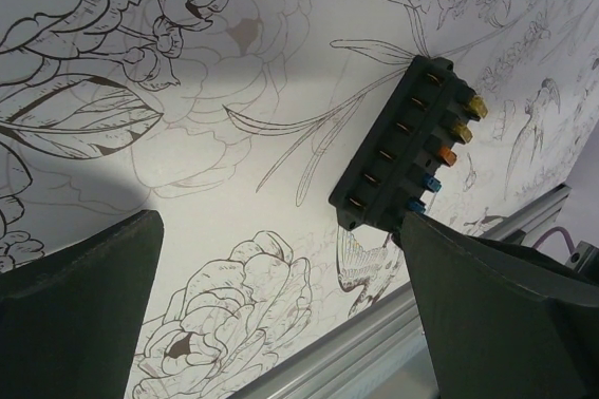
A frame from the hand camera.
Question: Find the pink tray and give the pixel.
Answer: This image doesn't seem to have a pink tray in it.

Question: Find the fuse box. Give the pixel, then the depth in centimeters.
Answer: (395, 152), 21.9 centimeters

